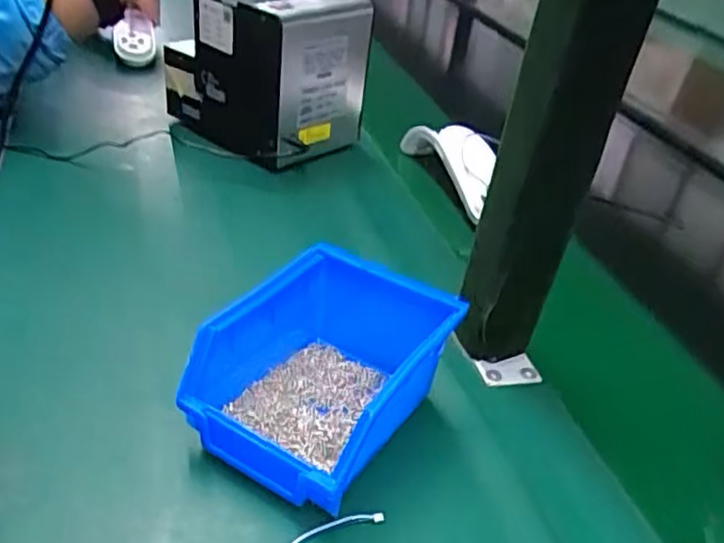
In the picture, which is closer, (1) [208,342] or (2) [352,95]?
(1) [208,342]

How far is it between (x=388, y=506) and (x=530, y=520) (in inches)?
3.12

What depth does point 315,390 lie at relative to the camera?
0.417 m

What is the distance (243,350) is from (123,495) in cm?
10.6

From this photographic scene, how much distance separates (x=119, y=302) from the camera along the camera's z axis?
1.747 ft

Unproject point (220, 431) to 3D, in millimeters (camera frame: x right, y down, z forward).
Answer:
(-76, 87, 350)

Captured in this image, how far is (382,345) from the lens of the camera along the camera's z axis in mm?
439

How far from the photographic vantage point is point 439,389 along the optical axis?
44.2 cm

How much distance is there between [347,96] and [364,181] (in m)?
0.130

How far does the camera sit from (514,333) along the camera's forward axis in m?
0.479

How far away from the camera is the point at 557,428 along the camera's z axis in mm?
432

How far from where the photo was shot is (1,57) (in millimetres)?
634

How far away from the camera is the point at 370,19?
710 mm

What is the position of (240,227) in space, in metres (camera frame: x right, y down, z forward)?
(-0.113, -0.039, 0.622)

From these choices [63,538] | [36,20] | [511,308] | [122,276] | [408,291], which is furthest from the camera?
[36,20]

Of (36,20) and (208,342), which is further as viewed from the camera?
(36,20)

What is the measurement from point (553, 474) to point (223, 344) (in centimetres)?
20.8

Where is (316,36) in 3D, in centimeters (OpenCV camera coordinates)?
(-4.4, -21.6, 65.6)

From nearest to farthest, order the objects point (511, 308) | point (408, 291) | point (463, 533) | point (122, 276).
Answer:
point (463, 533) → point (408, 291) → point (511, 308) → point (122, 276)

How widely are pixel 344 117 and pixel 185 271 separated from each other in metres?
0.286

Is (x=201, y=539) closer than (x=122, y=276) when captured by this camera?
Yes

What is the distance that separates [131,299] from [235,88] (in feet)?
0.866

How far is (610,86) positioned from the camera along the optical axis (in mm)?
396
